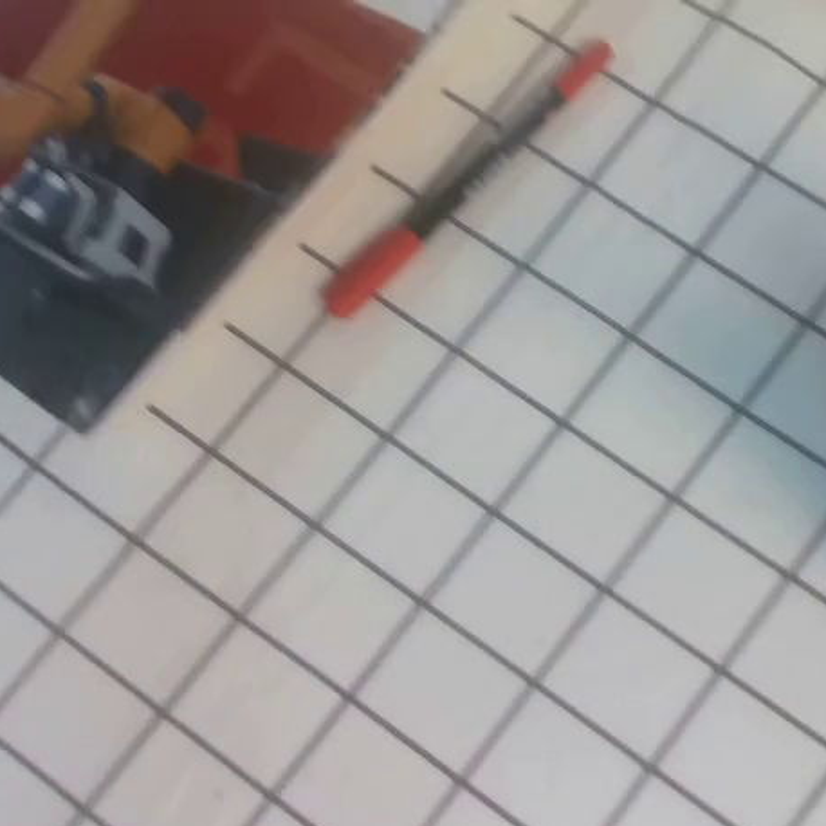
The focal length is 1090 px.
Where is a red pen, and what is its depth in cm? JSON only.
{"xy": [359, 280], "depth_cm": 39.3}
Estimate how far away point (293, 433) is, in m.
0.39
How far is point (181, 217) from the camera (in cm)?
36.4
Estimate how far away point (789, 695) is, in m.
0.36
